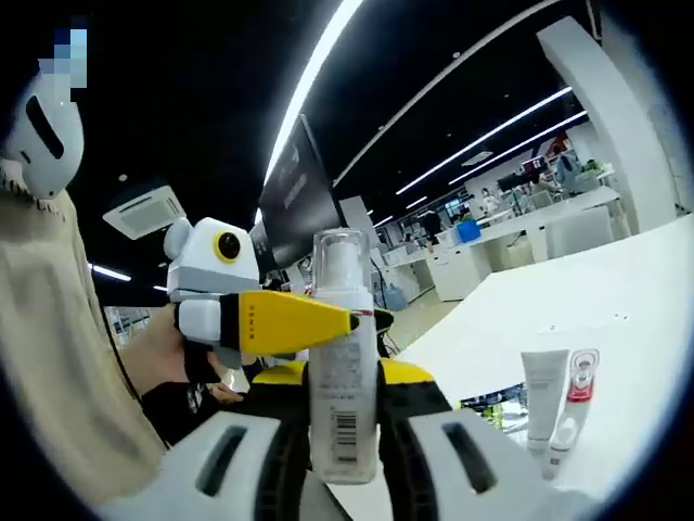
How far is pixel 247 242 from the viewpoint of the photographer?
185mm

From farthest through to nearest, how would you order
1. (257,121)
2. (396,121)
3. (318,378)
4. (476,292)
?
1. (396,121)
2. (257,121)
3. (476,292)
4. (318,378)

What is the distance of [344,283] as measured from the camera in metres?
0.10

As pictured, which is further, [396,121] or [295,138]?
[396,121]

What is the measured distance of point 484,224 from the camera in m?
4.34

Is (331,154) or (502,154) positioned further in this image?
(502,154)

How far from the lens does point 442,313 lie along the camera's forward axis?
2.66 meters

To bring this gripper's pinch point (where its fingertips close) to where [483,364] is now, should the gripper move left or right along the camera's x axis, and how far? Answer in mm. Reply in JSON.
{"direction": "right", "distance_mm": 326}

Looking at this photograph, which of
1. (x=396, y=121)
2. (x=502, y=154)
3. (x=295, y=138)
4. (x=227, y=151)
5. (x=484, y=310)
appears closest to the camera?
(x=295, y=138)

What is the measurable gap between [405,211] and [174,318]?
18.955 ft

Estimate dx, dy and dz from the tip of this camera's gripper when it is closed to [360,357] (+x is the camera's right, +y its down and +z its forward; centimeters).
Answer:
(-0.5, -1.7, -4.5)

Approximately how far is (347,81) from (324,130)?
85.2cm

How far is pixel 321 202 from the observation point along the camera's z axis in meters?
0.56

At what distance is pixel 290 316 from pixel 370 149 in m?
3.85

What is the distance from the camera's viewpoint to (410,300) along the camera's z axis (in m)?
3.82

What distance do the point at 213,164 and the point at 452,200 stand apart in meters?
5.21

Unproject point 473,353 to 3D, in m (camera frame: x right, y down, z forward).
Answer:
(0.346, 0.253, 0.507)

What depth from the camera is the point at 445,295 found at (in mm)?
2998

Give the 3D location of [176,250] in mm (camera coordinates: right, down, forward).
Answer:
(-136, -8, 147)

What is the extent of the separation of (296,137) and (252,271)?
538 millimetres

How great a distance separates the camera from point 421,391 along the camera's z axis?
0.238 feet

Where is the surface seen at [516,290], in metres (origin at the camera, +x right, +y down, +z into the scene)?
(0.677, 0.121, 0.706)

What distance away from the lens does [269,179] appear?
823mm

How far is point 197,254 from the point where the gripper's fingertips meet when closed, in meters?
0.14

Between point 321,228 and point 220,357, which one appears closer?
point 220,357

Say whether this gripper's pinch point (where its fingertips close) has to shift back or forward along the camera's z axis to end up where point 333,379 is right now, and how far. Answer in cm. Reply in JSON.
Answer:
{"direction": "back", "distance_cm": 4.8}

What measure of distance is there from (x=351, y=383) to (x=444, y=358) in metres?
0.60
